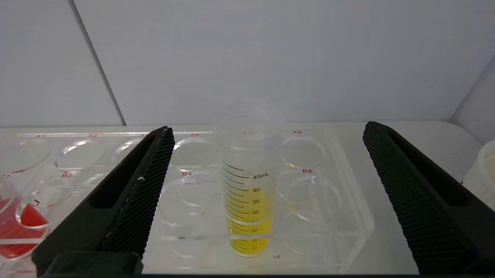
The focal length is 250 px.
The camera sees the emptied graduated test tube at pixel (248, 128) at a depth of 30.3 centimeters.
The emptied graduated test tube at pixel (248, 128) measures 2.6 centimeters across.
